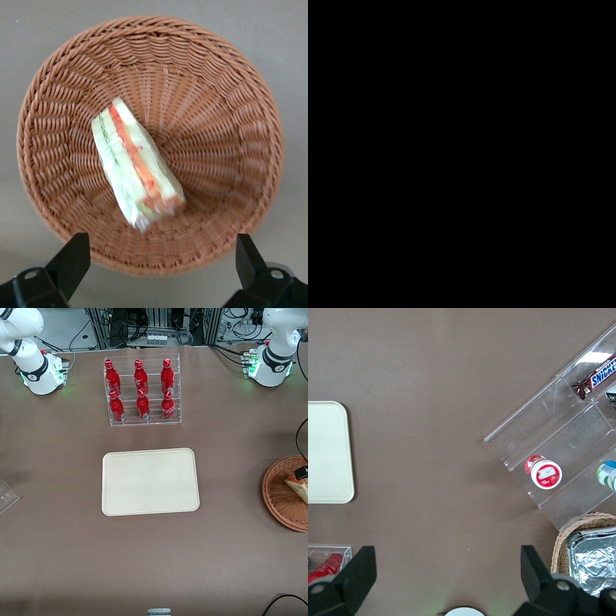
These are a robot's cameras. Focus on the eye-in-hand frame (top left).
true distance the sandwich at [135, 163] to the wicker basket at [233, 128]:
5.4 inches
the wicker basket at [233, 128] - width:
11.5 inches
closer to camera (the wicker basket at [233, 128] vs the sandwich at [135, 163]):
The sandwich
